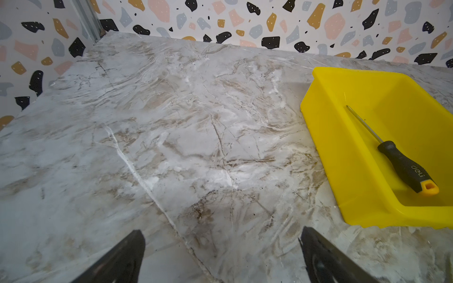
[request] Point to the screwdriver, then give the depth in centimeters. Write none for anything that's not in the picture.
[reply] (401, 164), 24.5cm
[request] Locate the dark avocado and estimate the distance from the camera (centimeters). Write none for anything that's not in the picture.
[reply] none
